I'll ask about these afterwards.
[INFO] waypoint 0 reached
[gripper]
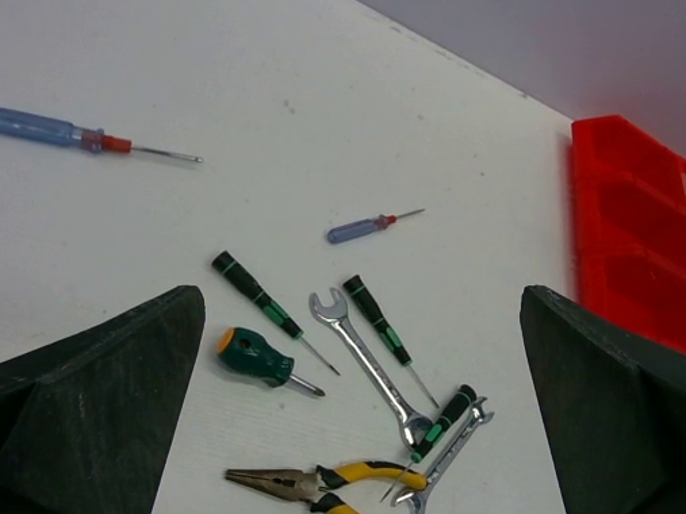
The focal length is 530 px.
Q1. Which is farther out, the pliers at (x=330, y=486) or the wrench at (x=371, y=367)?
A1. the wrench

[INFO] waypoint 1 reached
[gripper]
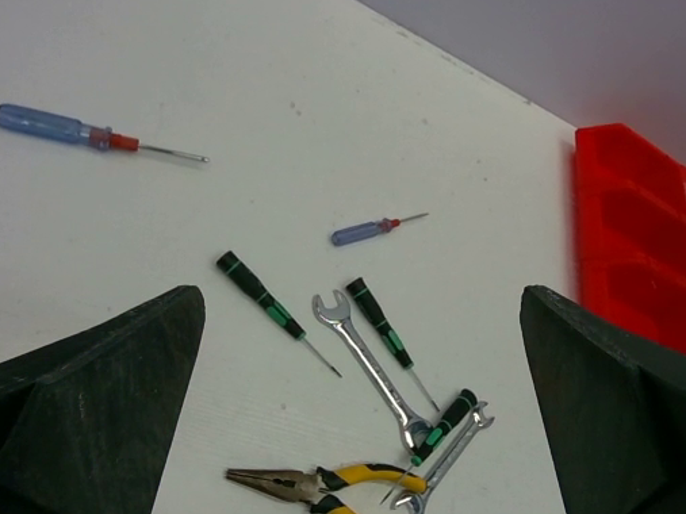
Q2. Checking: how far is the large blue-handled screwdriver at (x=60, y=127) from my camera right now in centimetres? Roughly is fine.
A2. 44 cm

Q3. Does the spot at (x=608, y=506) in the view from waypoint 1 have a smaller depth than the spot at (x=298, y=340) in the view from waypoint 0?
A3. yep

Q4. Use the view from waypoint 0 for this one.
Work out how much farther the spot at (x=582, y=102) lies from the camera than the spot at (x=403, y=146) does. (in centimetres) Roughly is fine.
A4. 17 cm

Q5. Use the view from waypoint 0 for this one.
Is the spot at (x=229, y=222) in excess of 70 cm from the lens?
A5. nope

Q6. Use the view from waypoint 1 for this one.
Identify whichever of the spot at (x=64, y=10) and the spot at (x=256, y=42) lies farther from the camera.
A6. the spot at (x=256, y=42)

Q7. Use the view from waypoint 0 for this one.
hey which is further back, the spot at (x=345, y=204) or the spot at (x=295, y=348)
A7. the spot at (x=345, y=204)

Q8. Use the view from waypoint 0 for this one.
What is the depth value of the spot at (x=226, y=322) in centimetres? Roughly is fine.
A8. 44 cm

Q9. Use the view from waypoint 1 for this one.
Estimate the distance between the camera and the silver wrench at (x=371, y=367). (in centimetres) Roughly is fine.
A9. 48 cm

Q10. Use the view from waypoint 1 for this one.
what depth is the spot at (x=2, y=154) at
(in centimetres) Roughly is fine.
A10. 42 cm

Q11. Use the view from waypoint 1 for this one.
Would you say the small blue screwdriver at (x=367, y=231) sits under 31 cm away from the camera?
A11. nope

